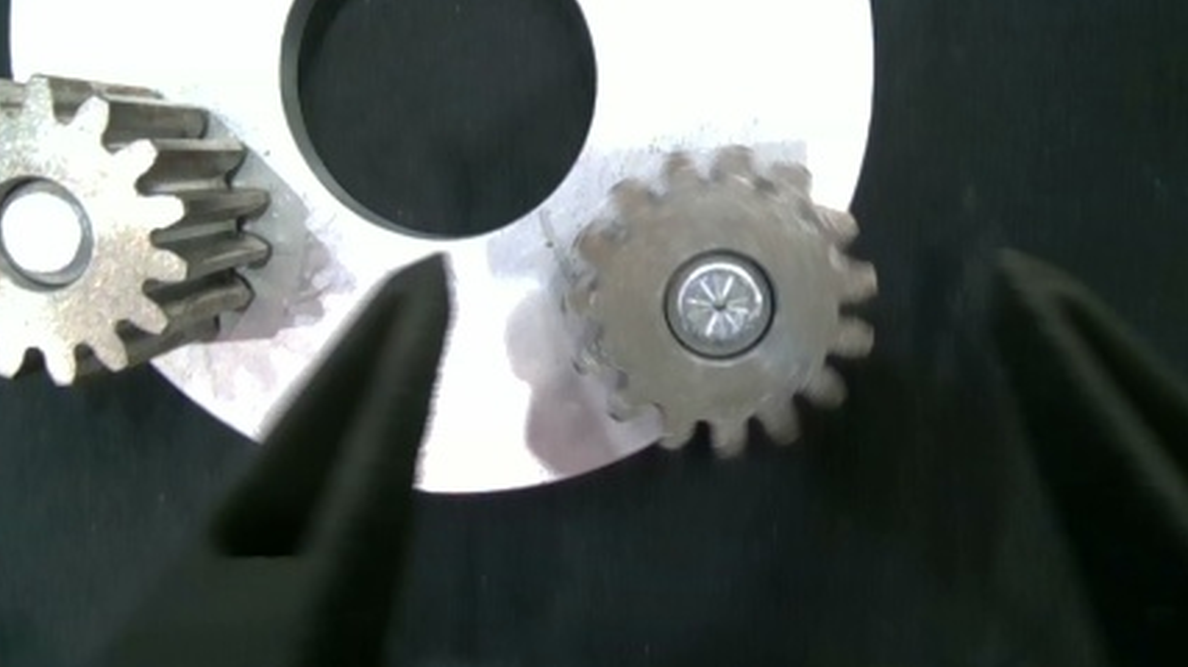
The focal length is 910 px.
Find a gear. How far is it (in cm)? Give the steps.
Pixel: (716, 287)
Edge pixels: (721, 151), (721, 454)
Size in pixels = 454 - 151 = 303 px
True size ≈ 4.4 cm
Distance from the camera = focal length * true size / size in pixels = 910 * 4.4 / 303 = 13.2 cm
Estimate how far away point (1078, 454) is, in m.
0.10
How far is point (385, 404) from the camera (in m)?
0.10
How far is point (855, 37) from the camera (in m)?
0.14
